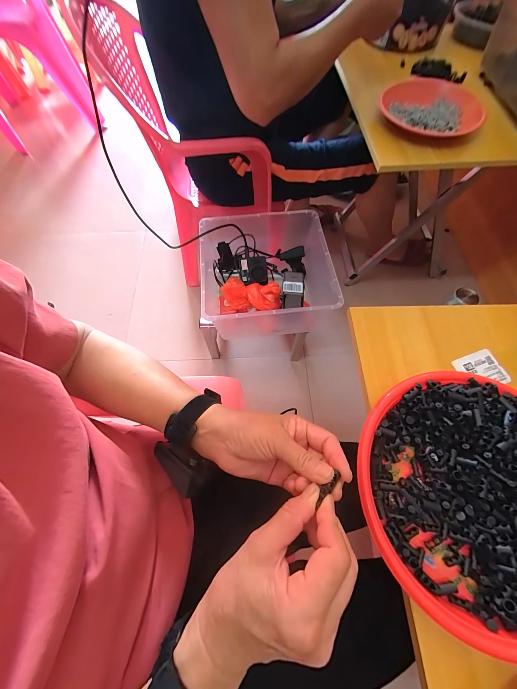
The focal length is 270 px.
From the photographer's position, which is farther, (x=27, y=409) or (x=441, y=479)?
(x=441, y=479)

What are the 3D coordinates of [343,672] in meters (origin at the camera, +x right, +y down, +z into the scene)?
(0.095, 0.365, 0.305)

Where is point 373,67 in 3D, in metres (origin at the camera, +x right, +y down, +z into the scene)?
(0.295, -0.710, 0.704)

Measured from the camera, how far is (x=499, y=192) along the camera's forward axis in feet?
3.006

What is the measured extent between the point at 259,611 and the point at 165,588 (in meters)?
0.142

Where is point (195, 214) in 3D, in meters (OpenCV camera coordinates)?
(-0.177, -0.367, 0.774)

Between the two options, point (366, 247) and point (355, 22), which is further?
point (366, 247)

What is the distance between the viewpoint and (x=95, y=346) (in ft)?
1.043

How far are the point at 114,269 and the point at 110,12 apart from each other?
0.758m

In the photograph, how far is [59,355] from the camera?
0.289m

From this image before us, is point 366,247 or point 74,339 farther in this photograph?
point 366,247

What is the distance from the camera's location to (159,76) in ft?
1.543

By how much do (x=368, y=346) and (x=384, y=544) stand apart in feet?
0.810

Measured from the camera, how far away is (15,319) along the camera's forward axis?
22.3 centimetres

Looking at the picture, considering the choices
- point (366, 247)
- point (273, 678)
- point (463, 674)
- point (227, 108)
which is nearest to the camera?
point (463, 674)

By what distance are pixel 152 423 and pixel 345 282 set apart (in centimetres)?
92.5

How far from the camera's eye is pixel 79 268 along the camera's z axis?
1157mm

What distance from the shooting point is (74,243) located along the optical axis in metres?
1.117

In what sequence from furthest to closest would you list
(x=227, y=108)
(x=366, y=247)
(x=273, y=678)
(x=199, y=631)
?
(x=366, y=247), (x=227, y=108), (x=273, y=678), (x=199, y=631)

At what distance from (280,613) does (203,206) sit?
0.822 meters

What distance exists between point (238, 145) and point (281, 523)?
675mm

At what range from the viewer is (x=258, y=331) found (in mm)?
694

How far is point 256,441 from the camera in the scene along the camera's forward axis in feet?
0.807
